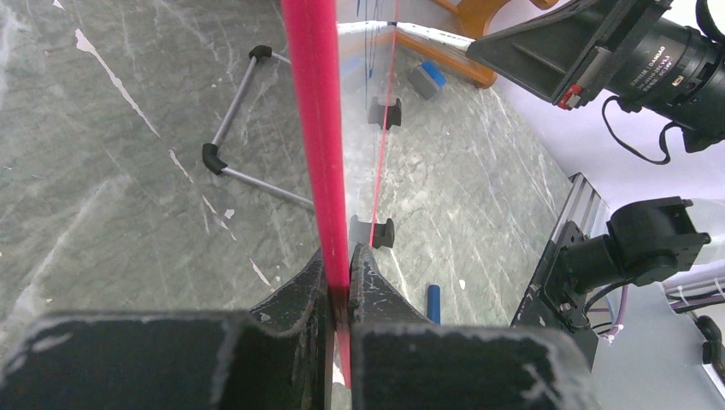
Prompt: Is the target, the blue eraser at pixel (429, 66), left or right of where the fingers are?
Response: Right.

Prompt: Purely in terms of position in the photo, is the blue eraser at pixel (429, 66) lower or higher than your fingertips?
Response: Higher.

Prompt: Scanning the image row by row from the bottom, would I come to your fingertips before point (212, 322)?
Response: No.

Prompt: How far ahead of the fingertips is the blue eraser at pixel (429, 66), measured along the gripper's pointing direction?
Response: Approximately 39.9 cm.

